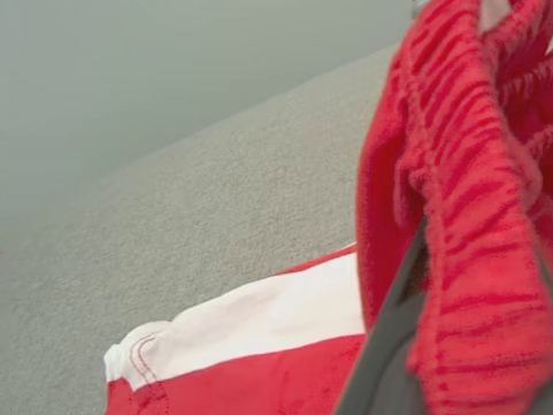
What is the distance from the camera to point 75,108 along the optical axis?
0.855 m

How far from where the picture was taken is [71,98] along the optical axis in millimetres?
843

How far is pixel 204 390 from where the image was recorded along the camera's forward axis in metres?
0.253

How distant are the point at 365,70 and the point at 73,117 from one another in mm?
585

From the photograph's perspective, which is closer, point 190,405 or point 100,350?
point 190,405

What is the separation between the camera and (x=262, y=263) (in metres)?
0.295

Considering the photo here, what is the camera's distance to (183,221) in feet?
1.224

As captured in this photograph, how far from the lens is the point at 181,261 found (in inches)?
13.56

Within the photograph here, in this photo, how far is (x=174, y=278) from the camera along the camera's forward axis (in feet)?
1.101

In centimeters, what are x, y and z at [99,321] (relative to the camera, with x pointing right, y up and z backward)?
(-9.3, -6.2, -35.7)

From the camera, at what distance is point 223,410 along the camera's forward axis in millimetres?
238

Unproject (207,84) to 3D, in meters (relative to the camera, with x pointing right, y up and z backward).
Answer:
(-0.086, 0.162, -0.795)

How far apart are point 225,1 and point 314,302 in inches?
21.59

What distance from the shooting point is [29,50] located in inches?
31.45

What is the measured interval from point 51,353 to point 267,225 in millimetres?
147

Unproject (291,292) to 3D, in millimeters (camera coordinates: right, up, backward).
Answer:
(7, -36, -250)

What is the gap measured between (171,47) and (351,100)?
1.515 feet

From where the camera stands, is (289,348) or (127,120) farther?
(127,120)

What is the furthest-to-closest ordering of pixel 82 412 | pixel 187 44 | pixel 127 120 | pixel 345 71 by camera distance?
pixel 127 120 → pixel 187 44 → pixel 345 71 → pixel 82 412

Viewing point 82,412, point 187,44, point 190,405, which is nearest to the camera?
point 190,405

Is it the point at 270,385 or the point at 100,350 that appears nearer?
the point at 270,385

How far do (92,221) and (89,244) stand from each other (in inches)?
1.19

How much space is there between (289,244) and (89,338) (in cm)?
13.1
